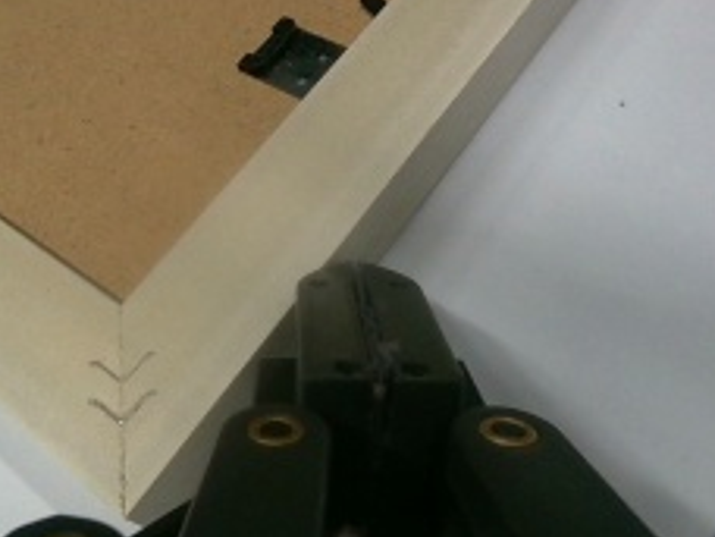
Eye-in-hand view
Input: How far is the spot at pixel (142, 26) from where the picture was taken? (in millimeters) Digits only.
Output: 168
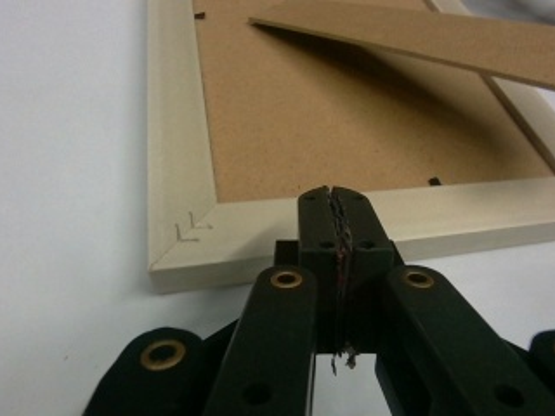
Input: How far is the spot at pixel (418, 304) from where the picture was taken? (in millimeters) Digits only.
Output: 65
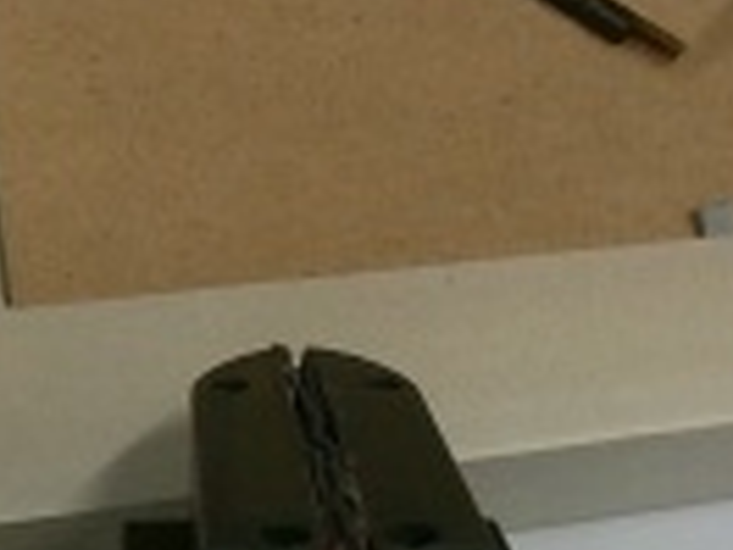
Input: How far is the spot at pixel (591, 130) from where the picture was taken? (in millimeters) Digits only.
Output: 213
